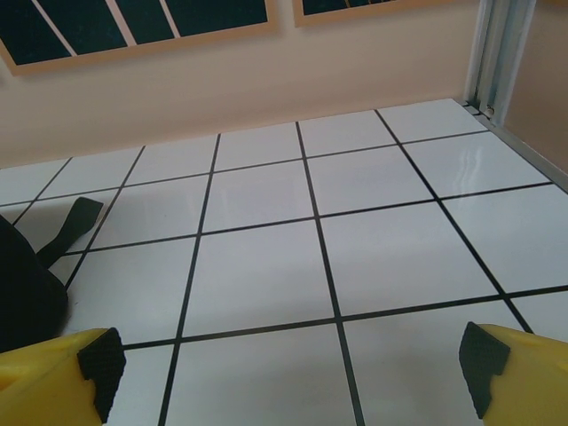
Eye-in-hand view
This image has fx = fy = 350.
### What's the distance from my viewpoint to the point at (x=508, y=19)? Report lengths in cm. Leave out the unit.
39.6

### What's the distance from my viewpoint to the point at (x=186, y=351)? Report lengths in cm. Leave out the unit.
21.0

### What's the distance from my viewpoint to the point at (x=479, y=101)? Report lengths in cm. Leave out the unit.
45.3

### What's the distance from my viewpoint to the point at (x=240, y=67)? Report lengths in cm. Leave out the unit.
43.4

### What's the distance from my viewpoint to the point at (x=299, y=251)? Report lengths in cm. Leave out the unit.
26.3

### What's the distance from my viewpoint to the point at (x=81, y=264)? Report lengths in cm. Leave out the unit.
28.7

